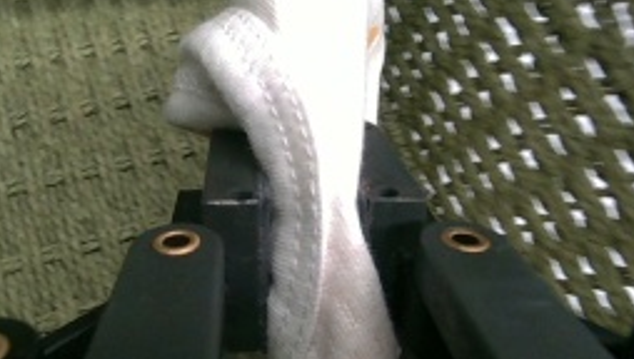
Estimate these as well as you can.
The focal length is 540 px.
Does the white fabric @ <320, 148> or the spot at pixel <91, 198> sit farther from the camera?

spot at pixel <91, 198>

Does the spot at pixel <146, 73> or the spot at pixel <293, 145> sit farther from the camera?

spot at pixel <146, 73>

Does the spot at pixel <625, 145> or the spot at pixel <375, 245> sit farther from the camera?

spot at pixel <625, 145>

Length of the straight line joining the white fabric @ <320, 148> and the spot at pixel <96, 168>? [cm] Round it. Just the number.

13

